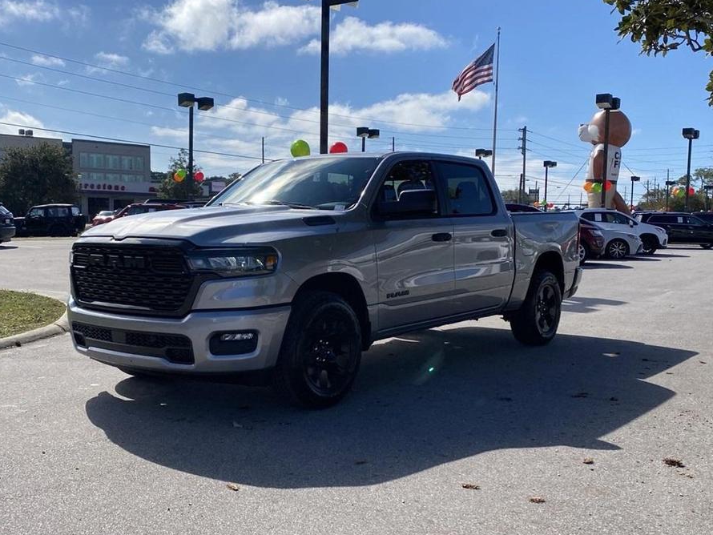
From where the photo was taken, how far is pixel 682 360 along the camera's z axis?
7251mm

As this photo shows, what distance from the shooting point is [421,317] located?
610cm

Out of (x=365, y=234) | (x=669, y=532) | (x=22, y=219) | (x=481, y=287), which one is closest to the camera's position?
(x=669, y=532)

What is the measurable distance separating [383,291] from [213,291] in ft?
5.11

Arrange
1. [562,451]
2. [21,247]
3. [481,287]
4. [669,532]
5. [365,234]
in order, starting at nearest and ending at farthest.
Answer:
[669,532], [562,451], [365,234], [481,287], [21,247]

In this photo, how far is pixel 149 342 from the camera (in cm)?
472

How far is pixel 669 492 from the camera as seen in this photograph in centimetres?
381

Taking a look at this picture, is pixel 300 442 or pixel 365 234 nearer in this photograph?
pixel 300 442

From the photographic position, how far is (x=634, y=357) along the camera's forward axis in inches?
289

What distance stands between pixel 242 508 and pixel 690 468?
265 centimetres

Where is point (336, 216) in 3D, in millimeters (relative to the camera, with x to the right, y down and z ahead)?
(-156, -388, 5326)

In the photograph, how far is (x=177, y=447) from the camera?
441cm

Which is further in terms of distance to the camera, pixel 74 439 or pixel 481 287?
pixel 481 287

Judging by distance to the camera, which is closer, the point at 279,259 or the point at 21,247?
the point at 279,259

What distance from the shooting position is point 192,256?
4.58 meters

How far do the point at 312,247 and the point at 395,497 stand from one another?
6.43ft

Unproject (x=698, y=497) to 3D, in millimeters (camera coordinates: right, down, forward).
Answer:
(1829, 1233, 3745)

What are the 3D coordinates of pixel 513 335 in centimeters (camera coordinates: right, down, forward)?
(182, 78, 811)

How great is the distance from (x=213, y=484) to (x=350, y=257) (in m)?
2.06

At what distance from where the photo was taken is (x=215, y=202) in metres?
6.54

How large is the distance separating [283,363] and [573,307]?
7.63 metres

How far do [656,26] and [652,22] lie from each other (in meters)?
0.05

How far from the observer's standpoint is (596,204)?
147 feet
